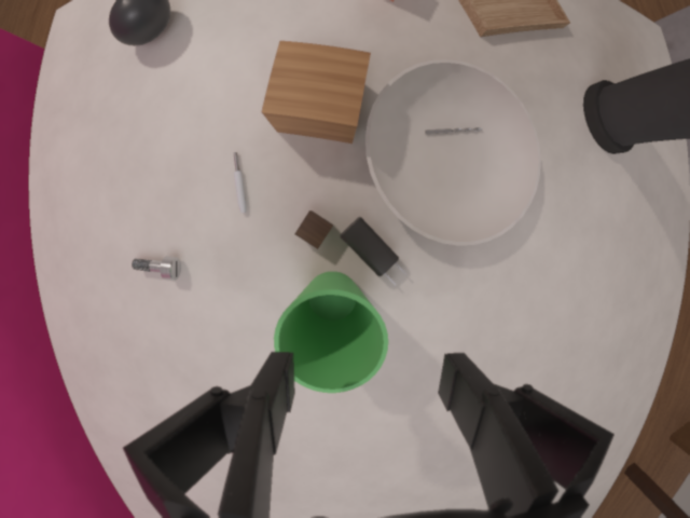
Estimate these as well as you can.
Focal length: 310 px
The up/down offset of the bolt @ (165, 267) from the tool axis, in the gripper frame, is 27 millimetres up.
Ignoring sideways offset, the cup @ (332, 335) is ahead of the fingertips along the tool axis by 116 millimetres.
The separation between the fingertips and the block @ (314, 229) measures 141 millimetres.
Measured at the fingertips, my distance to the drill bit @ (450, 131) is 220 millimetres.
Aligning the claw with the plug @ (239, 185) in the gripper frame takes 101 millimetres to the left and 96 millimetres up.
